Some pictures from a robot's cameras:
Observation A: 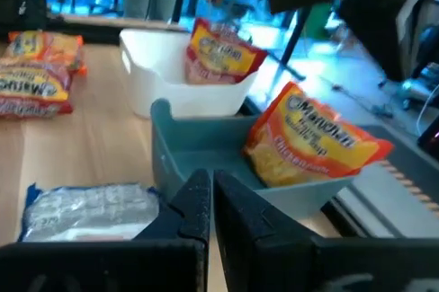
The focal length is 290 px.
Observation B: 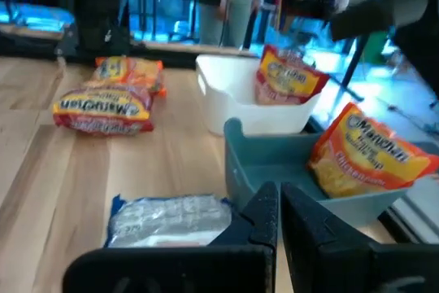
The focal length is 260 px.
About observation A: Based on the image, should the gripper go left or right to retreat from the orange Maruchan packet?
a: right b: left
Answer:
b: left
